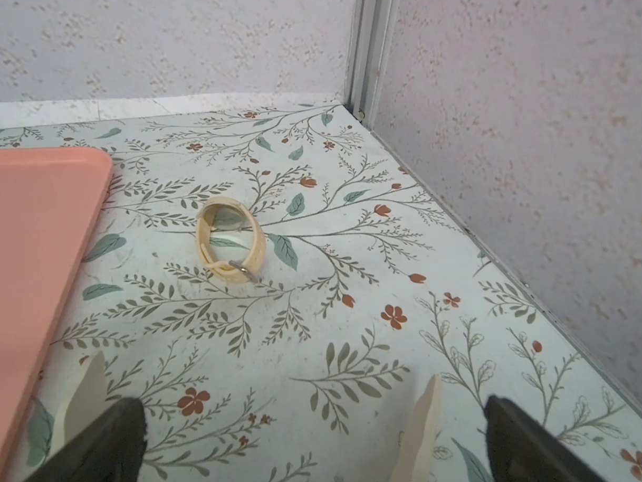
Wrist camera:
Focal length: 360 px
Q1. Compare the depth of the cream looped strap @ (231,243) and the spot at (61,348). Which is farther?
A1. The cream looped strap @ (231,243)

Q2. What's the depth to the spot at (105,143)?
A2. Approximately 34.9 cm

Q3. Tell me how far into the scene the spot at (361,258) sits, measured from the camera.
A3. Approximately 27.0 cm

